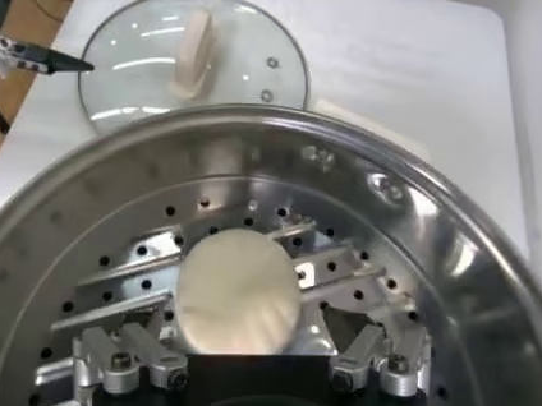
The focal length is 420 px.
the point at (327, 32) depth - 58.9 centimeters
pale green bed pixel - no pale green bed in this image
measured distance the point at (315, 233) to the point at (139, 195) - 12.2 centimeters
